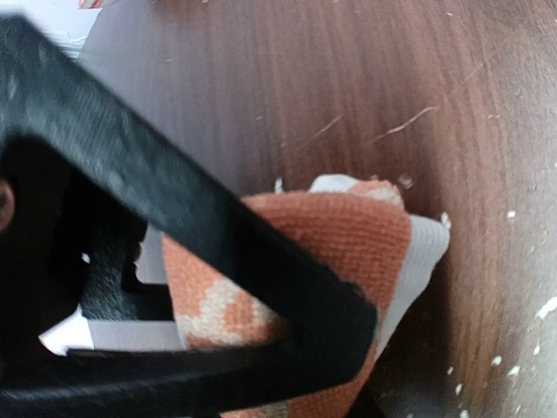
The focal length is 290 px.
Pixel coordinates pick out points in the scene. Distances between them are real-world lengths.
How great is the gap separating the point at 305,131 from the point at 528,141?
76 millimetres

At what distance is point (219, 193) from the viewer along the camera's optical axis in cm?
3.5

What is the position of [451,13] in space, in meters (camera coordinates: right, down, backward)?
(0.052, -0.064, -0.066)

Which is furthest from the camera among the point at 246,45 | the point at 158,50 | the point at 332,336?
the point at 158,50

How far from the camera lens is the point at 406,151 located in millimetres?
83

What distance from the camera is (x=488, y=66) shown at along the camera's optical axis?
0.206ft

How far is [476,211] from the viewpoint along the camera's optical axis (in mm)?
71

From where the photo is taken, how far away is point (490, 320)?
69 mm

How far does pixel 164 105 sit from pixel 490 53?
18.1 cm

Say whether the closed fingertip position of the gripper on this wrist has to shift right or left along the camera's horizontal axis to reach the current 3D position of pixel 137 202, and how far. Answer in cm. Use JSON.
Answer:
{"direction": "left", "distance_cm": 1.8}

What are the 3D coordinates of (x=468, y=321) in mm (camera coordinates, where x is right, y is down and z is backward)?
(55, 31, -73)

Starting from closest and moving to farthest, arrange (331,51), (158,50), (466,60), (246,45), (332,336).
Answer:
(332,336) < (466,60) < (331,51) < (246,45) < (158,50)

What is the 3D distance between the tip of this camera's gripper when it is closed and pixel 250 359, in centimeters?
6.1

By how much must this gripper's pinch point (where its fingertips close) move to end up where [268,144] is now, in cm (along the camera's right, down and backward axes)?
(-0.8, -8.3, -2.5)

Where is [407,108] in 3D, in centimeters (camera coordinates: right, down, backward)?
(3.8, -3.4, -8.1)

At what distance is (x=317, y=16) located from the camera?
0.097 m

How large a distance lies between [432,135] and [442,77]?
18mm

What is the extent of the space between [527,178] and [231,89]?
0.412 feet

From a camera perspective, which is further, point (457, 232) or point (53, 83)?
point (457, 232)

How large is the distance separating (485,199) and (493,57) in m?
0.043

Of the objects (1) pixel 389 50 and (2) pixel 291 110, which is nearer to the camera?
(1) pixel 389 50

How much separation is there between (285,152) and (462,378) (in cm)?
10.4

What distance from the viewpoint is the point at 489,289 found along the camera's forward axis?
69mm

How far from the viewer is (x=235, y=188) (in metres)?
0.133

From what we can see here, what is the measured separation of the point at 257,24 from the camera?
0.117 metres

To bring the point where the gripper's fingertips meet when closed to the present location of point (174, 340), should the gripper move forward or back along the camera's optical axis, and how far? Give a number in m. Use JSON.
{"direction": "forward", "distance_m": 0.096}
